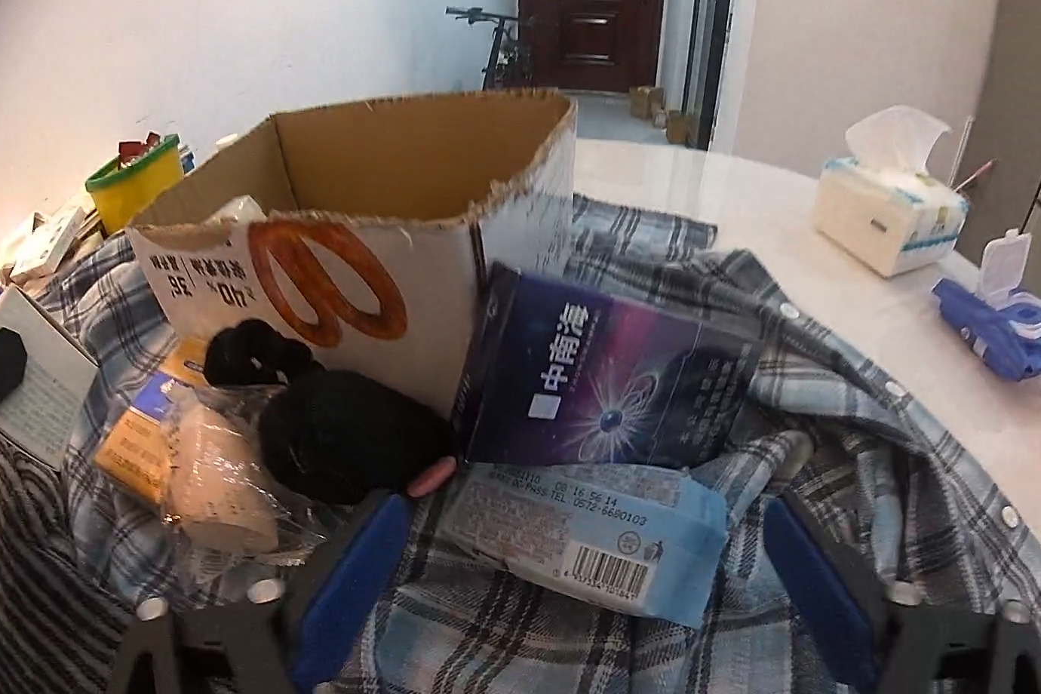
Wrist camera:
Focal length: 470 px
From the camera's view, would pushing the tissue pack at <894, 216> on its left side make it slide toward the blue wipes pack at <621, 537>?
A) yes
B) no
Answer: B
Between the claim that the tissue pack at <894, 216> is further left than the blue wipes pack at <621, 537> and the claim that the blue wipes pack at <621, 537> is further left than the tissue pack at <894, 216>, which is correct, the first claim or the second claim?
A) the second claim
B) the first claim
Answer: A
